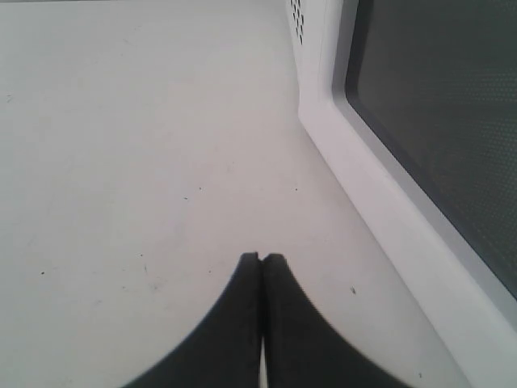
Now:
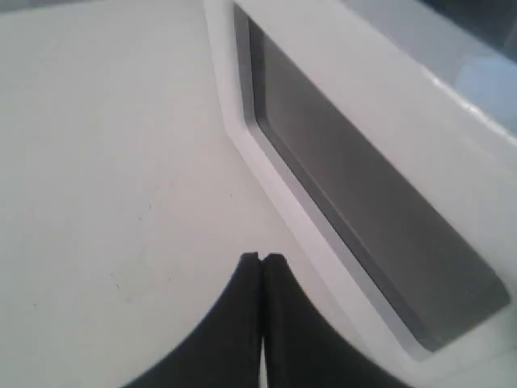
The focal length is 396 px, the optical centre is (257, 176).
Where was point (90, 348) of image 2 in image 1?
[89, 337]
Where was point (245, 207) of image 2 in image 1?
[312, 209]
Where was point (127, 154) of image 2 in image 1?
[181, 138]
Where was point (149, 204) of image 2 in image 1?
[196, 188]
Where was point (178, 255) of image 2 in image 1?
[221, 246]
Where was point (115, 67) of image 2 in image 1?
[186, 65]
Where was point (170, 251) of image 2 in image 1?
[212, 241]
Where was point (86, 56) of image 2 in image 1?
[158, 53]
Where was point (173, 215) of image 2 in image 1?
[222, 203]
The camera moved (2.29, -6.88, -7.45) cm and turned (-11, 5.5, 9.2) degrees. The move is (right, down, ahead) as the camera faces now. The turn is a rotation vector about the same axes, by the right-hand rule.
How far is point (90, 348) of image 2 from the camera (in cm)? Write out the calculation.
Same point in image 1: (89, 337)
Lens distortion: small
Without the rotation = (89, 337) rotated by (11, -5.5, -9.2) degrees = (77, 286)
Parallax in y = 286 - 348 = -62 px
Pixels from centre = 286 - 176 = 110 px
Depth = (focal length × move down - pixels from centre × move ahead) / parallax = (396 × (-6.88) - 110 × (-7.45)) / (-62) = (-2724.48 - (-819.5)) / (-62) = -1904.98 / (-62) = 30.7 cm
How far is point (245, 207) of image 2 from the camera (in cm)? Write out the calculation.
Same point in image 1: (312, 209)
Lens distortion: small
Without the rotation = (312, 209) rotated by (11, -5.5, -9.2) degrees = (272, 127)
Parallax in y = 127 - 207 = -80 px
Pixels from centre = 127 - 176 = -49 px
Depth = (focal length × move down - pixels from centre × move ahead) / parallax = (396 × (-6.88) - (-49) × (-7.45)) / (-80) = (-2724.48 - 365.05) / (-80) = -3089.53 / (-80) = 38.6 cm
